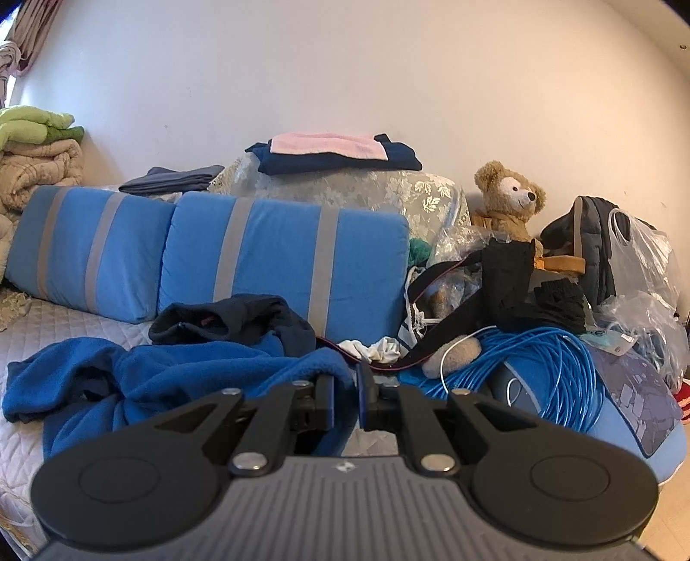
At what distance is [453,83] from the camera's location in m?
0.936

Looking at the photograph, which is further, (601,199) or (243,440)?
(601,199)

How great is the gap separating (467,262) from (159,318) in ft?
2.188

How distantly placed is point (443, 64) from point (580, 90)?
70.2cm

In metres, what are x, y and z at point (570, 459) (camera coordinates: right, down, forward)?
(0.047, 0.035, 0.046)

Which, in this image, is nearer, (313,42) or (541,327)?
(541,327)

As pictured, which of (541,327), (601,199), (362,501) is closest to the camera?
(362,501)

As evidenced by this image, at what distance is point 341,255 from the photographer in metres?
0.729

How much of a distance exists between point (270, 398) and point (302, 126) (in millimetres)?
1077

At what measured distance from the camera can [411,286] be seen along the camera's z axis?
701mm

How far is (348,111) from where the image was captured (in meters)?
0.971

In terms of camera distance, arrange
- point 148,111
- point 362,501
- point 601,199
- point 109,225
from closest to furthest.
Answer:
1. point 362,501
2. point 109,225
3. point 601,199
4. point 148,111

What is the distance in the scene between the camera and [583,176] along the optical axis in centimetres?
101.7

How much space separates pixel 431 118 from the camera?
0.976 m

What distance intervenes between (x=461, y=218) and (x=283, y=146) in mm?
538

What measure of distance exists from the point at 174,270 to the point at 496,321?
29.13 inches

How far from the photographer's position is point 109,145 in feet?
3.115

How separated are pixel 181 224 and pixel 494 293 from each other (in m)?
0.749

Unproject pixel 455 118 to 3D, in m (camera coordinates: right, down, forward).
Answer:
(0.409, -0.610, 0.974)

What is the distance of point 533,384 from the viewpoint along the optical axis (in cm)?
45.5

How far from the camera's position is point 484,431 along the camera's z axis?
0.062 meters

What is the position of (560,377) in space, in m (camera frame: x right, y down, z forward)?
(0.344, 0.140, 0.398)

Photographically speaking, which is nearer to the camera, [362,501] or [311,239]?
[362,501]
